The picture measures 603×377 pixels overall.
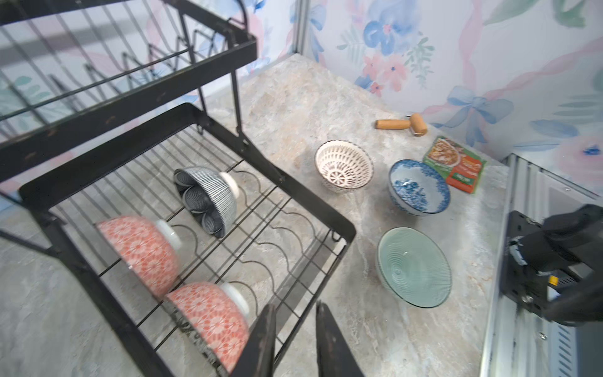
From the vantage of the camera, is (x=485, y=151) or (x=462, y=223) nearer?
(x=462, y=223)

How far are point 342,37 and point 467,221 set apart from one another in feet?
1.973

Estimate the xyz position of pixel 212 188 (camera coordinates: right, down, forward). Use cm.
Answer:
(-10.9, -0.5, 27.2)

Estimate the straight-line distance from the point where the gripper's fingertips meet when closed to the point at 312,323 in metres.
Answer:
0.250

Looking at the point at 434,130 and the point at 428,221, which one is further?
the point at 434,130

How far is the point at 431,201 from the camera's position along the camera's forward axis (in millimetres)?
424

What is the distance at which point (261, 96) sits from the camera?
571mm

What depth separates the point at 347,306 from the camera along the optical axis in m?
0.326

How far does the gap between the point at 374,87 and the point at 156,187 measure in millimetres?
675

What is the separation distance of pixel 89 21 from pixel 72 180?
0.235 meters

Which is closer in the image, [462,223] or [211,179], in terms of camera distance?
[211,179]

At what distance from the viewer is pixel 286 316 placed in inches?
12.10

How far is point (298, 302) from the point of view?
31.9cm

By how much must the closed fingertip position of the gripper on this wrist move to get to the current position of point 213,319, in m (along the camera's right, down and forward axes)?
(-0.079, 0.062, 0.103)

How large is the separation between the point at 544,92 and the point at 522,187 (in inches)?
8.05

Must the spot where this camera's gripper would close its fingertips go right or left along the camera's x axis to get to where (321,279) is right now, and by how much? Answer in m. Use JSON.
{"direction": "right", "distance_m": 0.040}

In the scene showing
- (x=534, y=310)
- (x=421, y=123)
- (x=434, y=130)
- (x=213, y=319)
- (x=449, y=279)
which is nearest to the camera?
(x=213, y=319)

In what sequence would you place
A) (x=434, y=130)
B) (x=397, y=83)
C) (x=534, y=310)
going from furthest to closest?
(x=397, y=83) → (x=434, y=130) → (x=534, y=310)

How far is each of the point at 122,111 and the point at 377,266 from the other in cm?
33.1

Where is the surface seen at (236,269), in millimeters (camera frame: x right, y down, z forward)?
(-95, 113, 330)

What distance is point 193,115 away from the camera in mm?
449

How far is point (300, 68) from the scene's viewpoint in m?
0.677

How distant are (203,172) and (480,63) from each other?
0.673m

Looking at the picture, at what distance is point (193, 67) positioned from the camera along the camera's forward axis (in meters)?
0.177

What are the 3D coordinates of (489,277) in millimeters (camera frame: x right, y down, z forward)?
(349, 145, 382)

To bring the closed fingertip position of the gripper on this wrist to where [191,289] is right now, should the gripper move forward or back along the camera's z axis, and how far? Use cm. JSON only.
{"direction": "forward", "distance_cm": 12.0}

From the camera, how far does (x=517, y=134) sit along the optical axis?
548mm
